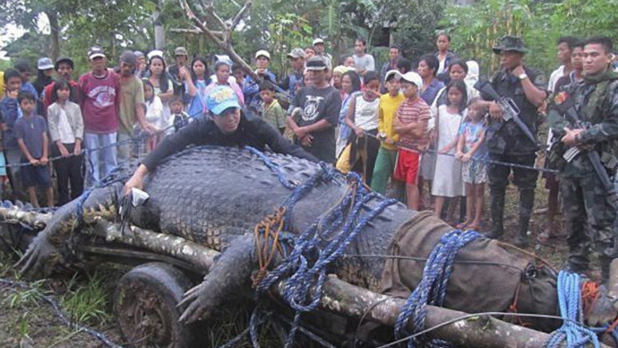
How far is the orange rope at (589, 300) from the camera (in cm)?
268.9
